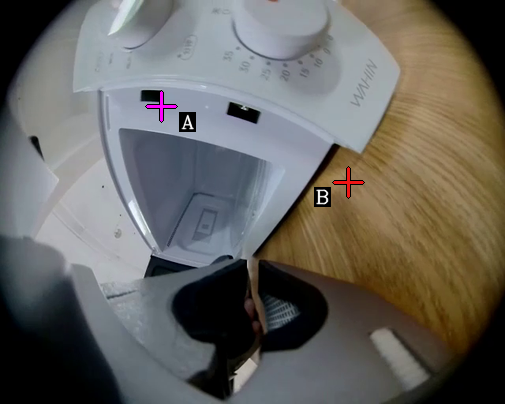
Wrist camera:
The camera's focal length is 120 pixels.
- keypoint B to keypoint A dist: 17.0 cm
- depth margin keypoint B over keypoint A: 2.3 cm
